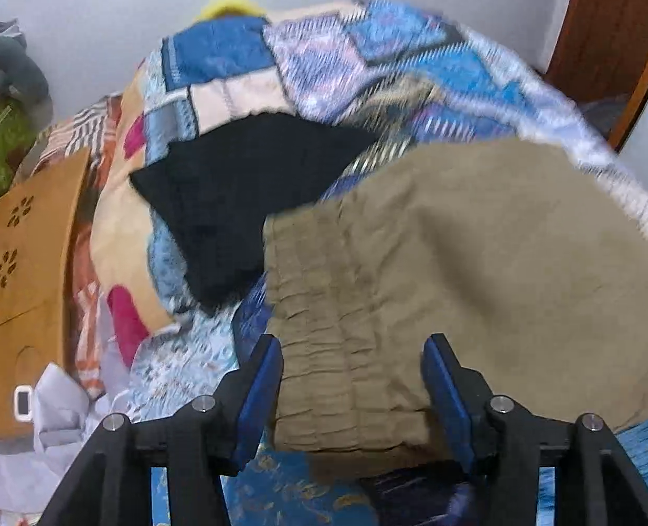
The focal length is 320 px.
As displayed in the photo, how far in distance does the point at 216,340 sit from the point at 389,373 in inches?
6.22

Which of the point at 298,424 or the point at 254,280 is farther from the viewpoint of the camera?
the point at 254,280

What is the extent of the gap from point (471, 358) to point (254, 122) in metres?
0.44

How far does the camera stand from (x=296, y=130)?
0.41m

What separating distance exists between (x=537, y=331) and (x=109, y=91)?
5.282 ft

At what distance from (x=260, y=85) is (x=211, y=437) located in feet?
1.84

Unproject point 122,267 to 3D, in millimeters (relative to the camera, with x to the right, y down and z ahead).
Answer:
(-209, 5, 287)

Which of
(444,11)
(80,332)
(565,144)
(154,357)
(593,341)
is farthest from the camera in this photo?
(444,11)

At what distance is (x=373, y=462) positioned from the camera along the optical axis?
10.9 centimetres

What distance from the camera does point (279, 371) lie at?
110 mm

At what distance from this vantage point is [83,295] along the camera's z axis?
350 mm

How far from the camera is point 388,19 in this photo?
530 mm

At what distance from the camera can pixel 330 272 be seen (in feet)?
0.57

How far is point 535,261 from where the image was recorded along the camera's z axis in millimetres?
144

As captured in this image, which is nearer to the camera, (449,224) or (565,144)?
(449,224)

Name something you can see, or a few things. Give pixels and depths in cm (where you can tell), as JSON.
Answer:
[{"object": "wooden board", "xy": [10, 290]}, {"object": "patchwork bedspread", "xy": [351, 59], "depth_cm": 53.9}, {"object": "black garment", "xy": [246, 196], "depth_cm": 34.7}, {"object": "olive pants", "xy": [456, 264], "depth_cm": 15.5}]

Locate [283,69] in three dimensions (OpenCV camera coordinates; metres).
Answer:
(-0.081, -0.347, 0.504)

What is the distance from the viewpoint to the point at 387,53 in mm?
532
